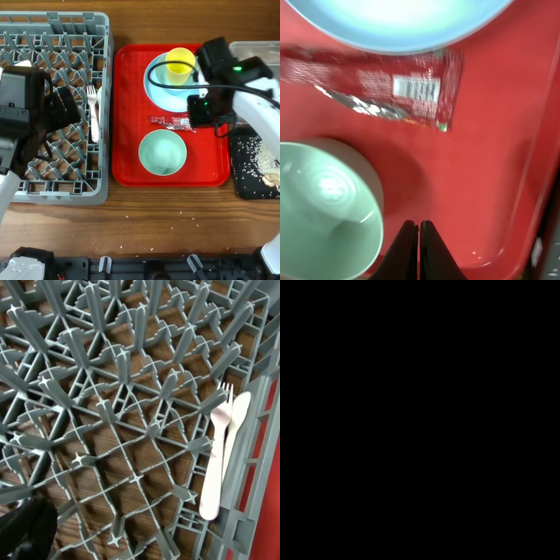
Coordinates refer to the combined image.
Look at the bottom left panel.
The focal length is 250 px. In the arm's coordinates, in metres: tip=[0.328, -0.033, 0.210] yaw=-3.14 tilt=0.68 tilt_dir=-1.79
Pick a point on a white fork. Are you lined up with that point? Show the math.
White fork: pixel (217, 459)
Going straight down, the gripper lands at: (144, 484)
Error right in the picture: about 0.080 m
Error up in the picture: about 0.030 m
Picture right, in the arm's axes = (cos(yaw), sin(yaw)) = (cos(-3.14), sin(-3.14)) = (-1.000, -0.002)
Picture up, in the arm's axes = (-sin(yaw), cos(yaw)) = (0.002, -1.000)
Move = error right * picture right + error up * picture up = 0.080 * (-1.000, -0.002) + 0.030 * (0.002, -1.000) = (-0.080, -0.030) m
New position = tip + move = (0.328, -0.033) + (-0.080, -0.030) = (0.248, -0.063) m
Distance to move = sqrt((-0.080)^2 + (-0.030)^2) = 0.085 m
Lined up (within 0.02 m)? 0.085 >= 0.02, so no
